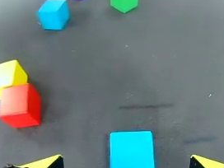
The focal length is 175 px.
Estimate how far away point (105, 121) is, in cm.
15.5
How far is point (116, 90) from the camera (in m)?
0.17
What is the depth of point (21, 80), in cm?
15.1
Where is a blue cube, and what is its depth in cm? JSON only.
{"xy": [132, 151], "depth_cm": 11.6}
